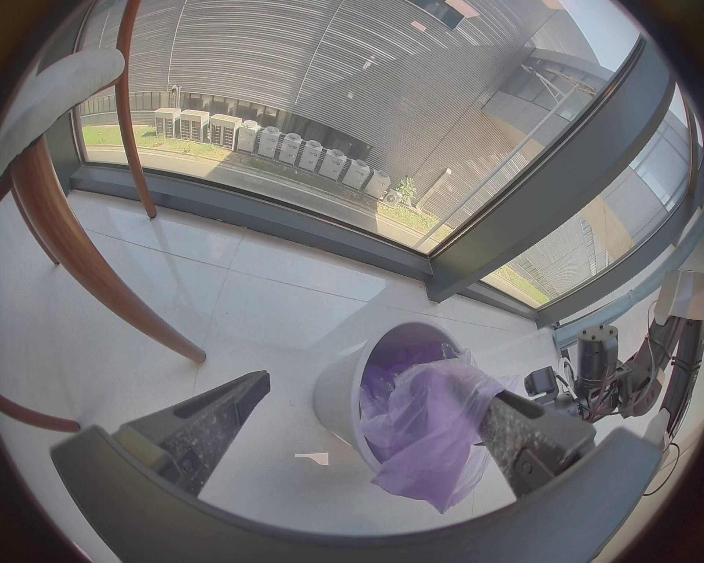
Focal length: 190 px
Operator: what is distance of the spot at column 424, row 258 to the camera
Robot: ~68.1cm
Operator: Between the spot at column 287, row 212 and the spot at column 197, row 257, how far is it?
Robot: ~25.9cm
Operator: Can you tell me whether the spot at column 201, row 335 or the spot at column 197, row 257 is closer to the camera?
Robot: The spot at column 201, row 335
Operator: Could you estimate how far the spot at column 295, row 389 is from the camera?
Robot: ~34.2cm
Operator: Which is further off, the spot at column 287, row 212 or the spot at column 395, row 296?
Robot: The spot at column 395, row 296
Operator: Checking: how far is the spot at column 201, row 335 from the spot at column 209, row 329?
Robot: ~1.8cm
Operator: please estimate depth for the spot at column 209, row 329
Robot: ~31.8cm
